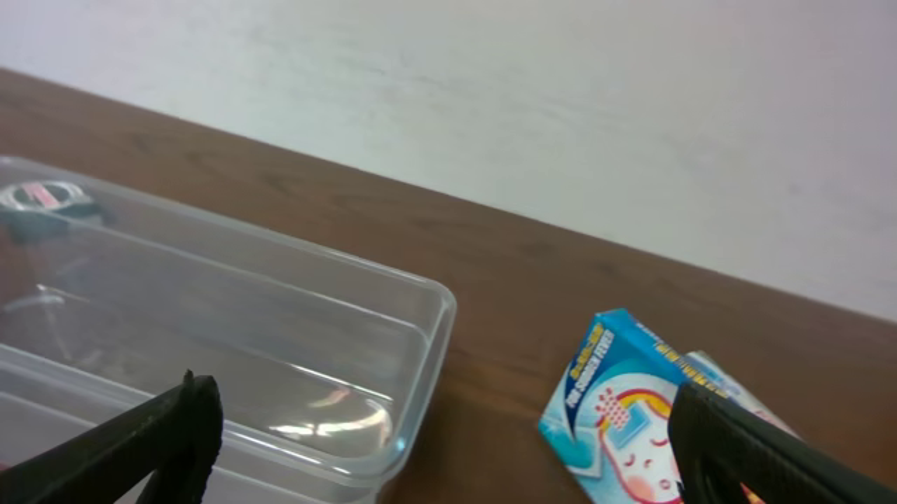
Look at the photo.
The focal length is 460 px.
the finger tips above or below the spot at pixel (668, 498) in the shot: above
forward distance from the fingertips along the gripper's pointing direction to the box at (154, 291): 7.5 inches
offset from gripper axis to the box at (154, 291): 7.7 inches to the left, 3.1 inches down
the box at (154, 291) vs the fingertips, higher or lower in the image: higher
